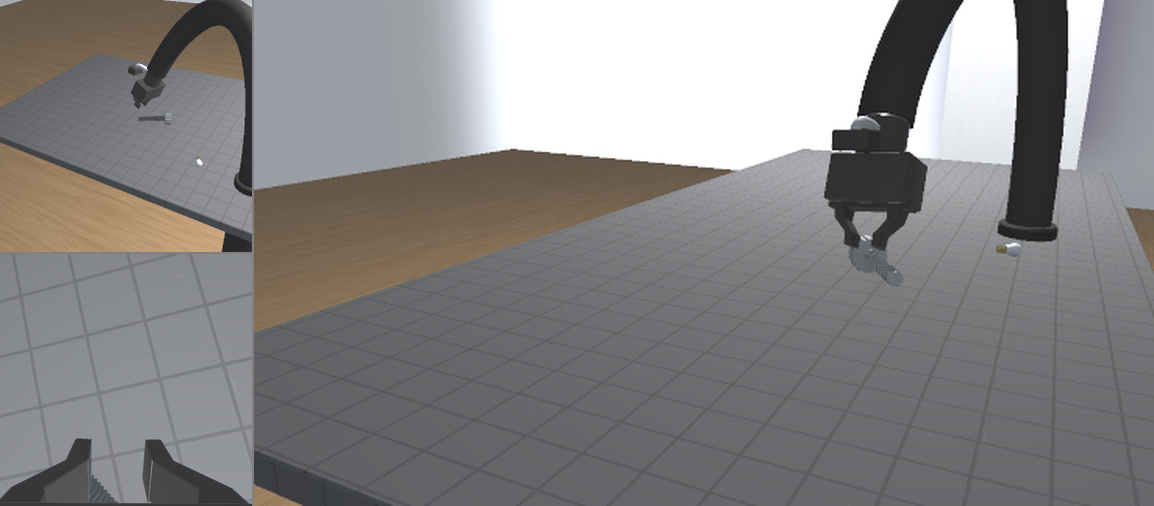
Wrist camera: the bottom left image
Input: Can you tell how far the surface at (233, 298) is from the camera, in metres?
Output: 0.179
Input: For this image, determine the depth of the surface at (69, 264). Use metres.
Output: 0.187
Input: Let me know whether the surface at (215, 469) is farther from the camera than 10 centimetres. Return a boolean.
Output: true
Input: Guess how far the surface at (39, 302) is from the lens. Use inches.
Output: 7.2
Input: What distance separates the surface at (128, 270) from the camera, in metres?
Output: 0.184
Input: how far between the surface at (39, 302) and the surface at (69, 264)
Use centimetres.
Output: 4.3
